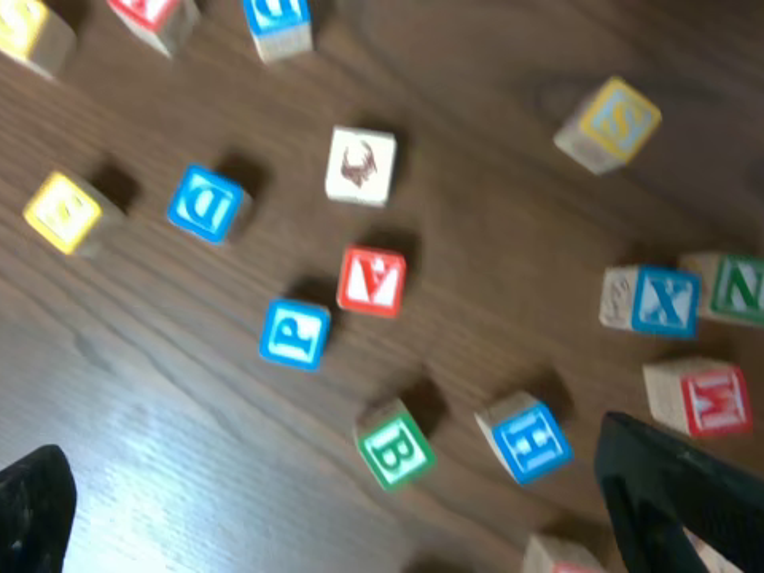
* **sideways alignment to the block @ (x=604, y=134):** Right by 13.7 centimetres.
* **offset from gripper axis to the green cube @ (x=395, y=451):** Right by 3.9 centimetres, down by 10.9 centimetres.
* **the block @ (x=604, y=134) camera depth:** 24.5 centimetres.
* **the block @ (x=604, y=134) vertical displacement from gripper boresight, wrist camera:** Up by 3.4 centimetres.
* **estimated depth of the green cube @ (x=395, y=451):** 25.3 centimetres.
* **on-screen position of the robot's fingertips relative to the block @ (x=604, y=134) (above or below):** Below.
